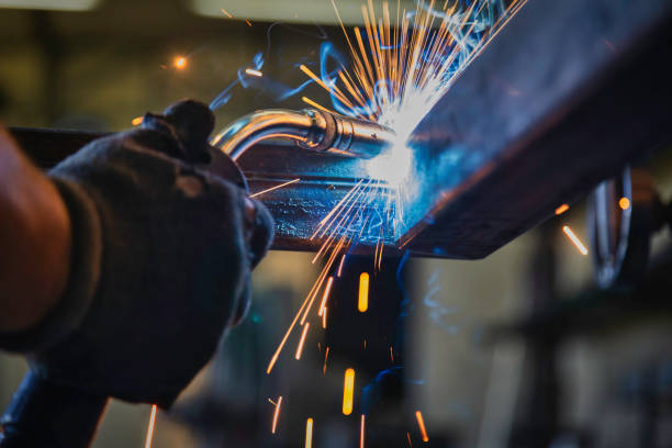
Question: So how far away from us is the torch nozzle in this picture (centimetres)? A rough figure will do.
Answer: 59

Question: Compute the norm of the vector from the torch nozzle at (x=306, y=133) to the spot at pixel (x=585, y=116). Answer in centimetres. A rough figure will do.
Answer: 24

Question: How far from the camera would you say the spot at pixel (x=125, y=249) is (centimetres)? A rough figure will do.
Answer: 43

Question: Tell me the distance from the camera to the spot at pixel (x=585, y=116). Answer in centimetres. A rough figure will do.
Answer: 41

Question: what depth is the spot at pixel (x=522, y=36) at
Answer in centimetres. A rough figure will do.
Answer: 45

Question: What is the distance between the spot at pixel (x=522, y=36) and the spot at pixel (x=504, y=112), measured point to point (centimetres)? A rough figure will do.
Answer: 4

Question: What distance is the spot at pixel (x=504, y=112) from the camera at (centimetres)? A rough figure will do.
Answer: 46

